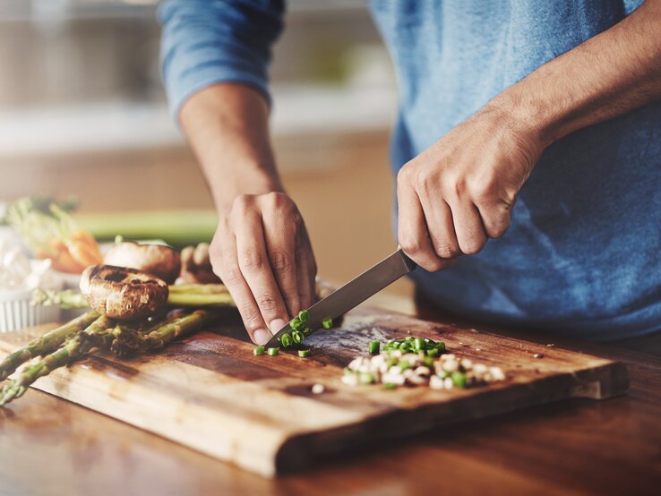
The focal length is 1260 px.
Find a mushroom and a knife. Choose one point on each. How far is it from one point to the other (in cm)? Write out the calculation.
Mushroom: at (124, 292), depth ≈ 85.9 cm
Knife: at (353, 293), depth ≈ 86.4 cm
Offset across the image ≈ 15.6 cm
Depth offset = 86.4 - 85.9 = 0.5 cm
Total distance = √(offset across the image² + depth offset²) = √(15.6² + 0.5²) = 15.6 cm
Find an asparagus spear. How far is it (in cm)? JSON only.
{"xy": [174, 296], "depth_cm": 90.9}
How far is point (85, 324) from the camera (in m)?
0.85
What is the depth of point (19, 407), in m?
0.77
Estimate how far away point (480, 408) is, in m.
0.74
